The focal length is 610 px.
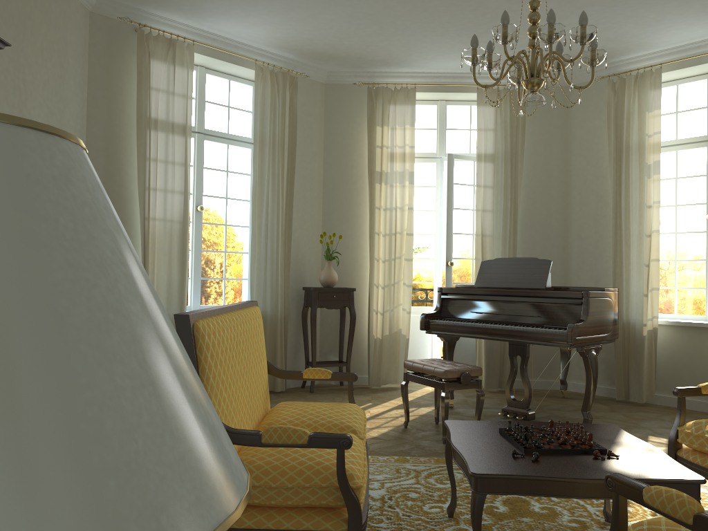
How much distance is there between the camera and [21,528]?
0.19 m

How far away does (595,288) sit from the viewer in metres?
5.04

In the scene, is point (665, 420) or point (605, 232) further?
point (605, 232)

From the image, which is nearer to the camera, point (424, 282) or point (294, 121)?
point (294, 121)

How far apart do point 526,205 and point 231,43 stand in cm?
368

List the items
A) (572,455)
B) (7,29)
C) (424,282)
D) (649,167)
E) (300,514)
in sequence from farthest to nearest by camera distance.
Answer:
(424,282) > (649,167) > (7,29) > (572,455) > (300,514)

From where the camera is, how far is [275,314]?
21.1 feet

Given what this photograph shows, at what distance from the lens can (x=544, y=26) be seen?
2.84 meters

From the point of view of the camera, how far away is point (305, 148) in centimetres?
696

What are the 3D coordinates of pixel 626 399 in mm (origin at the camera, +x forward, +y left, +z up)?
(6342, -2821, -1384)

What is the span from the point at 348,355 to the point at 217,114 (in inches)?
116

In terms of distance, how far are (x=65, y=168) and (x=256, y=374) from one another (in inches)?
108

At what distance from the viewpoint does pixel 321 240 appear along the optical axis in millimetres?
6797

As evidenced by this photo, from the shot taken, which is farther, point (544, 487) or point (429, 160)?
point (429, 160)

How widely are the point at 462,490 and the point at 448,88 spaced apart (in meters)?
4.93

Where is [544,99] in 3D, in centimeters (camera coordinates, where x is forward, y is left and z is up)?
(314, -98, 85)

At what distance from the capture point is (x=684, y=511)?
4.66 feet

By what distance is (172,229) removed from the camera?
559 cm

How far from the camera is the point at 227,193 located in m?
6.62

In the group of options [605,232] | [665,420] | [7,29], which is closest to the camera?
[7,29]

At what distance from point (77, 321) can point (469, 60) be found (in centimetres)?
322

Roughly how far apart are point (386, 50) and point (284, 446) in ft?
17.2

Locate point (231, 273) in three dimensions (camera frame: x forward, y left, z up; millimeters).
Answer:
(6645, 1330, -86)
